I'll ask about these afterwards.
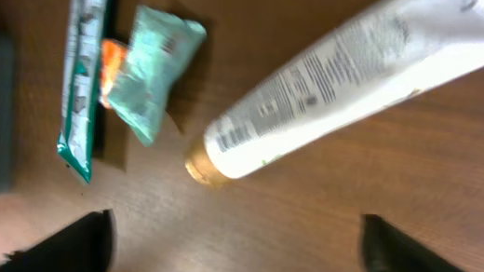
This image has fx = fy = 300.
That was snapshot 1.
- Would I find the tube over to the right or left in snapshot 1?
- Right
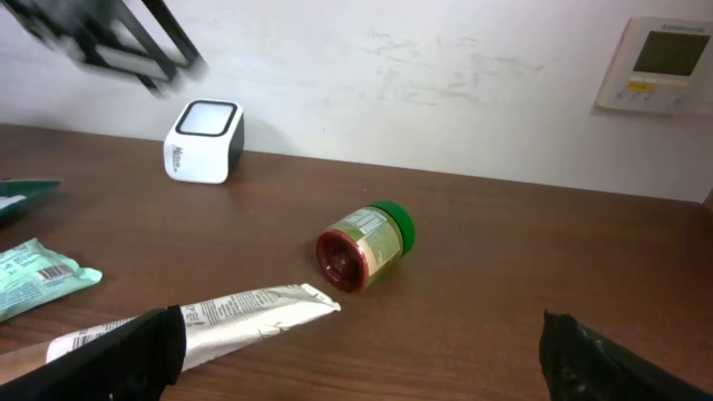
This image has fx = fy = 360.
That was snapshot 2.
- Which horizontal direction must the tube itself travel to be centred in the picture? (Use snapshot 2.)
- Right
